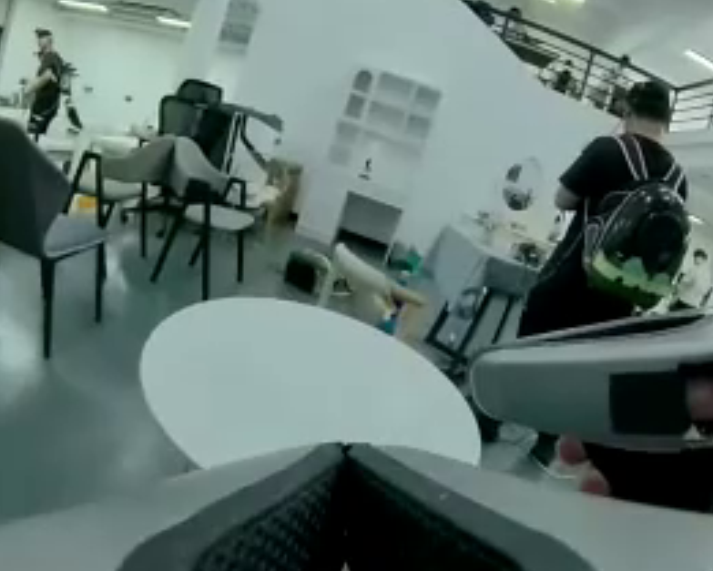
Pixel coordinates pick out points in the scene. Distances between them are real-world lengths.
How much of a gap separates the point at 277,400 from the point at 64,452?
936mm

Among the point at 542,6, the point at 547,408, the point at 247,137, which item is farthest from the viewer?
the point at 542,6

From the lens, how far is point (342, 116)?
4.275m

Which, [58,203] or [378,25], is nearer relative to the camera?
[58,203]

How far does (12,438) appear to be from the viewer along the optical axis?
3.172ft

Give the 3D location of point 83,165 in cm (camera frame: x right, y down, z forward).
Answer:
(-138.9, -59.0, 180.4)

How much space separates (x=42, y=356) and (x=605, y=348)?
5.706ft

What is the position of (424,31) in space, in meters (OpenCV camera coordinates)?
(0.771, -2.762, 4.001)

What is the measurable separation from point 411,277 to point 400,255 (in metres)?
0.482

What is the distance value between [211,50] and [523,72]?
336.3 centimetres

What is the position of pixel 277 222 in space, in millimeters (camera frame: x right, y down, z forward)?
(-878, -692, 4482)

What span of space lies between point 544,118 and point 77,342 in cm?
473.2

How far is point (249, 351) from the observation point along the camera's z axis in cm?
63.5

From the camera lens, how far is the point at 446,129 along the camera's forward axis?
4.243 m

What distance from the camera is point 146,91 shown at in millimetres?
4992

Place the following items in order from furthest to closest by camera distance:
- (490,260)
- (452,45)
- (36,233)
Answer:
(452,45) → (490,260) → (36,233)

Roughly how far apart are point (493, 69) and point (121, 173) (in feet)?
12.920

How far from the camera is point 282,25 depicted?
4.124m

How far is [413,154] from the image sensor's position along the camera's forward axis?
14.190 feet

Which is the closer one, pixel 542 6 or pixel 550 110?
pixel 550 110

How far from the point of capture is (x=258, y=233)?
12.419 feet

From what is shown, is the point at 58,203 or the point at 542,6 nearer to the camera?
the point at 58,203

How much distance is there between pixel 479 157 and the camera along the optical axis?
169.28 inches
